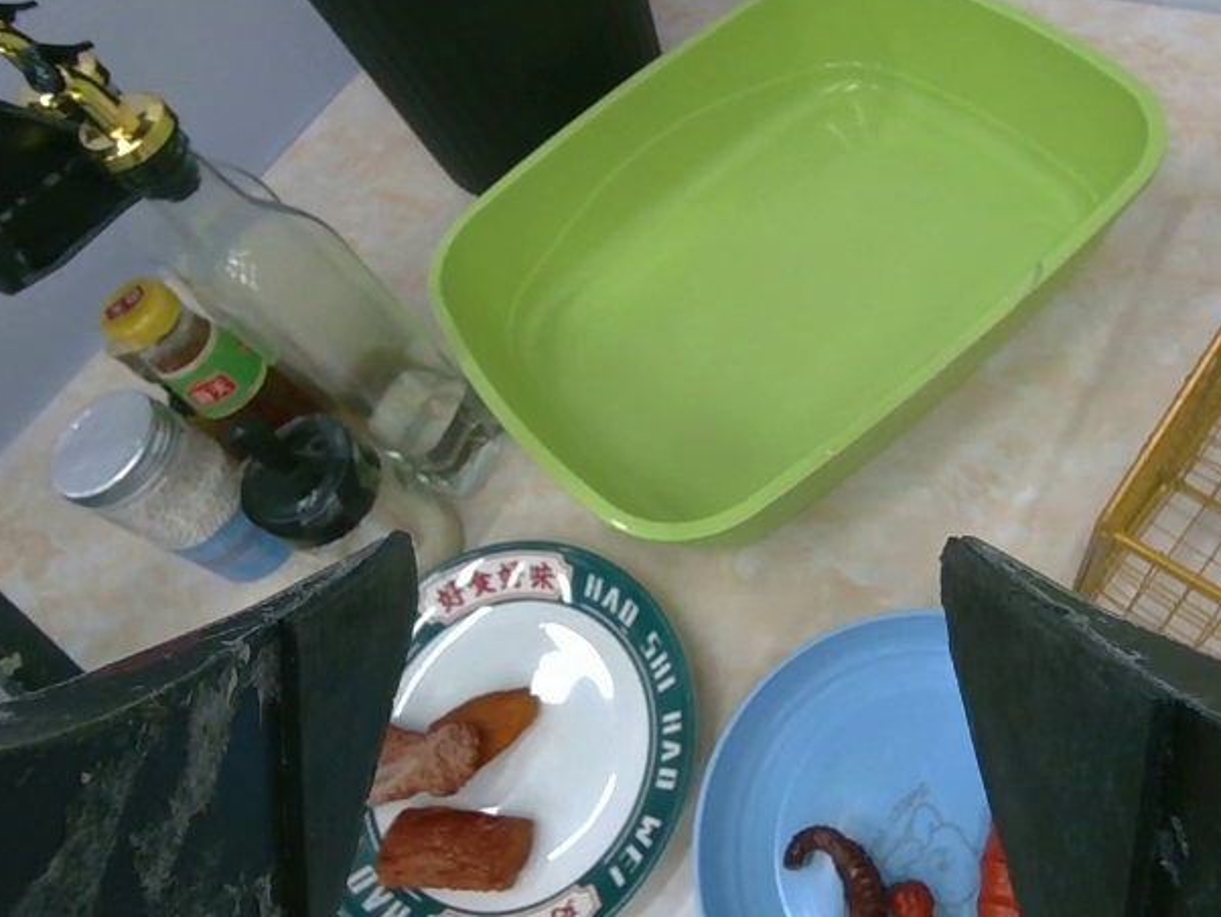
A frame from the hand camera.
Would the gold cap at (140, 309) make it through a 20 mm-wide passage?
no
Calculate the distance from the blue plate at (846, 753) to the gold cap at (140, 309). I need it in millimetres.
366 mm
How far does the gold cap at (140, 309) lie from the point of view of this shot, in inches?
14.8 in
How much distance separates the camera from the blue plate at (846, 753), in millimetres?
392 mm
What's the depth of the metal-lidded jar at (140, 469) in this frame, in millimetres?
393 mm
